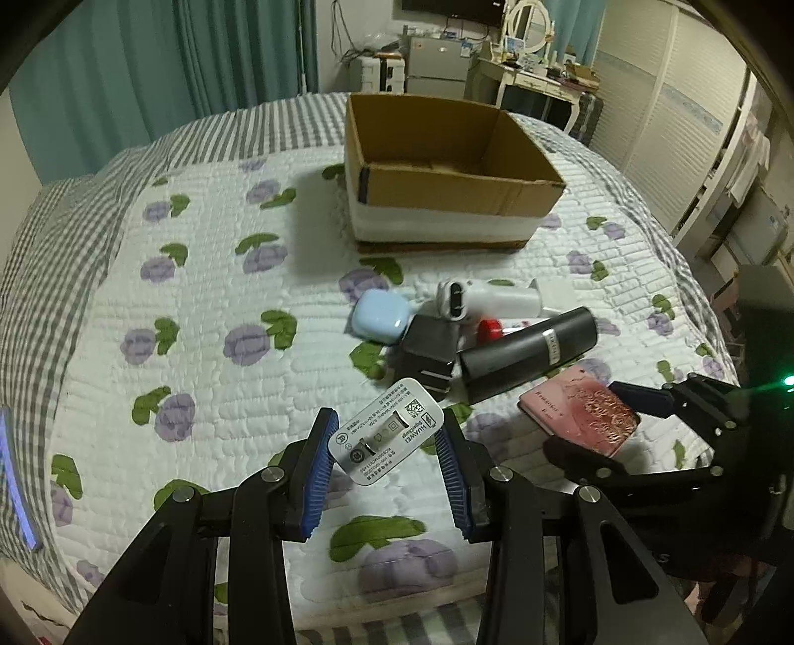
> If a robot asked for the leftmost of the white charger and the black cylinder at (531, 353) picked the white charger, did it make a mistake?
no
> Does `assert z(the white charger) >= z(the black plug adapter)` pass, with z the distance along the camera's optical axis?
no
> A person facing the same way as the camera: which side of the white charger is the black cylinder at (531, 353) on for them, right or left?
right
